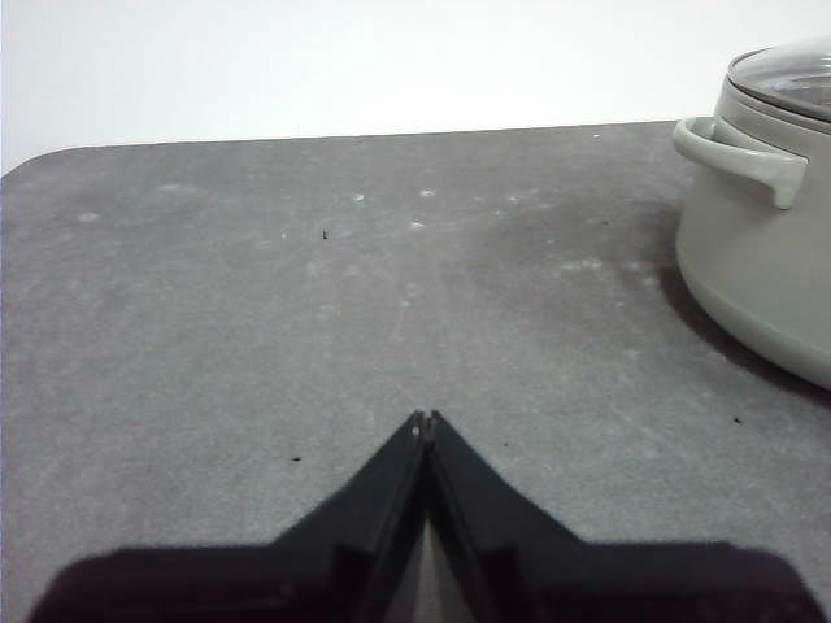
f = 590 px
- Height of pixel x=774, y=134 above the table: 12.8cm
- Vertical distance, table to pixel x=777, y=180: 11.3cm
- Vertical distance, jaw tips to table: 11.7cm
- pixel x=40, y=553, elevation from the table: 0.0cm
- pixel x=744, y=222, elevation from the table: 8.3cm
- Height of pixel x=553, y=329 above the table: 0.0cm
